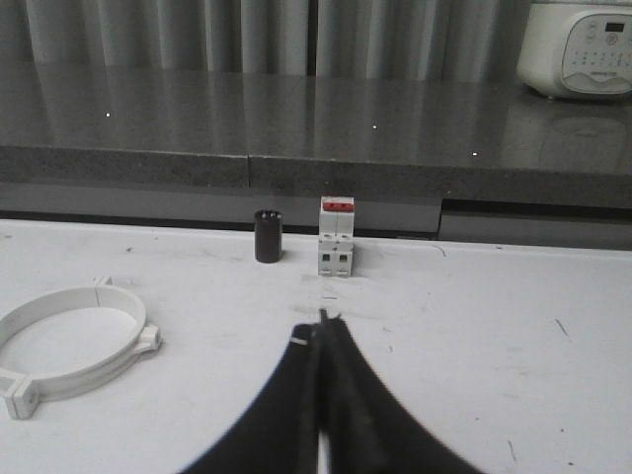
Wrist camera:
Give the 3D distance separating the surface at (315,421) and the surface at (253,60). In centimeters, please. Use a full sentence.
The actual distance between the surface at (315,421) and the surface at (253,60) is close to 113.3 cm.
Which is closer to the camera if you compare the surface at (315,421) and the surface at (253,60)? Use a full sentence.
When the surface at (315,421) and the surface at (253,60) are compared by distance to the camera, the closer is the surface at (315,421).
Which one is more distant from the lens: the surface at (498,353) or the surface at (574,105)? Use a full sentence.
Of the surface at (498,353) and the surface at (574,105), the one with the larger depth is the surface at (574,105).
Tell me the distance from the viewpoint to the surface at (362,60). In centimeters, please. Use a full sentence.
From the viewpoint of this photo, the surface at (362,60) is 111.6 cm away.
